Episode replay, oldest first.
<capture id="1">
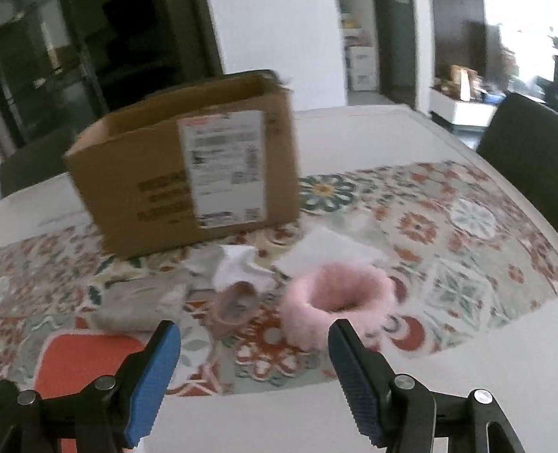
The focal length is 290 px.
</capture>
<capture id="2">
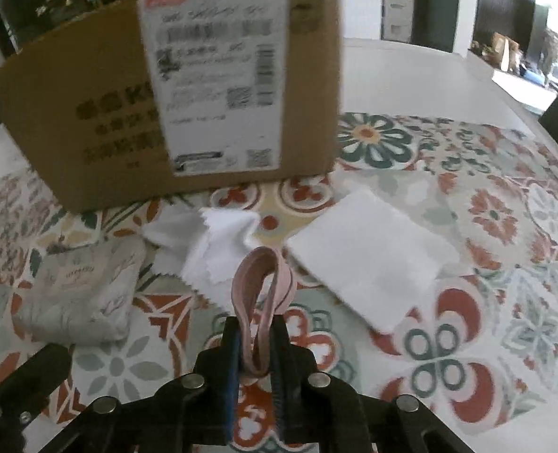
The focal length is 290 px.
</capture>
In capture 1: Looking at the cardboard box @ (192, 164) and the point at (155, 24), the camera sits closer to the cardboard box @ (192, 164).
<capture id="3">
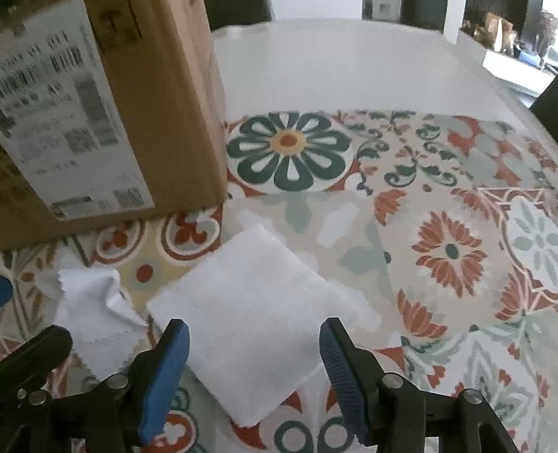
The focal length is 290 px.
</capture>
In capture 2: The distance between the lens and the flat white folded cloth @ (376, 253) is 17.1cm.
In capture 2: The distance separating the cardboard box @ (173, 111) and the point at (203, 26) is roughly 5.7cm.
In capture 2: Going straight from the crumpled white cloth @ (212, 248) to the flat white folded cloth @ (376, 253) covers 9.8cm.
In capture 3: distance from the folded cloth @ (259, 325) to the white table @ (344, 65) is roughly 28.5cm
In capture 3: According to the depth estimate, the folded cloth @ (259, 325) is 13.3cm from the camera.
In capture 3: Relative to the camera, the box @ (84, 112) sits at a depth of 10.2cm.
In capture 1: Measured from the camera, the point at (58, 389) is 18.7cm away.
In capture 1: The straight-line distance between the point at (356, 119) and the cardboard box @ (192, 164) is 43.5cm.
